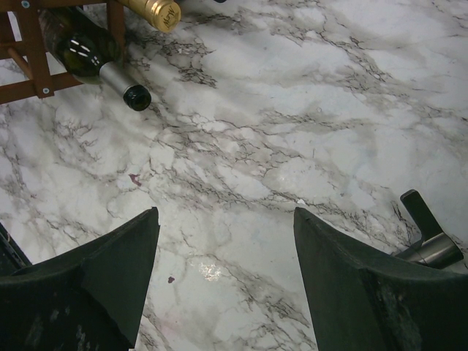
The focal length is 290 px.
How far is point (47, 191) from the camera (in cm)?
46.0
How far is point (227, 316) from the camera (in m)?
0.33
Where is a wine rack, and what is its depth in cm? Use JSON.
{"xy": [41, 84], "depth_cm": 36.7}
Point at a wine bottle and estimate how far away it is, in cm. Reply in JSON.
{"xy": [88, 51], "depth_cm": 34.2}
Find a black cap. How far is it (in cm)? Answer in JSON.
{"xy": [137, 96], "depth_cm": 31.8}
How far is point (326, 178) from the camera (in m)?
0.32
